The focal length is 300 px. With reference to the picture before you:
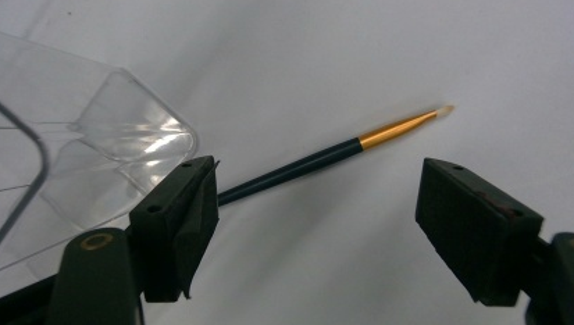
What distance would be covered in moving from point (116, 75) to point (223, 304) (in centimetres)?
13.2

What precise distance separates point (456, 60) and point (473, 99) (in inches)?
0.76

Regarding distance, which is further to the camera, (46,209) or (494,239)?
(46,209)

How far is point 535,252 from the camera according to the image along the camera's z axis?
64 mm

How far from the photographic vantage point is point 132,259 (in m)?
0.062

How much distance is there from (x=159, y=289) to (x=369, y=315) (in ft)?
0.393

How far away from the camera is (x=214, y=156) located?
0.504 ft

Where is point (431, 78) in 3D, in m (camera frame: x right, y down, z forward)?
(0.066, -0.039, 0.138)

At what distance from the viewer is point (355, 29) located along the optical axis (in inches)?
5.47

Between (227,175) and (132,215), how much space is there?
8.9cm

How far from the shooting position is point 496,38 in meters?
0.132

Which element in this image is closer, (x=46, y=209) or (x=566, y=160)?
(x=566, y=160)

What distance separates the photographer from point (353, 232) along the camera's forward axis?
0.149 m

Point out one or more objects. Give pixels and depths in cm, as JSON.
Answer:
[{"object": "brush", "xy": [320, 161], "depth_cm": 14.5}]

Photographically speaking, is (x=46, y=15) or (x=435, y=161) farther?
(x=46, y=15)

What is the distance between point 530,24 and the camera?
0.130m

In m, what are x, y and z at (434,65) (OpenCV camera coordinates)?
(0.067, -0.044, 0.137)

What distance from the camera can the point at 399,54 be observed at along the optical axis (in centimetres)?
13.8
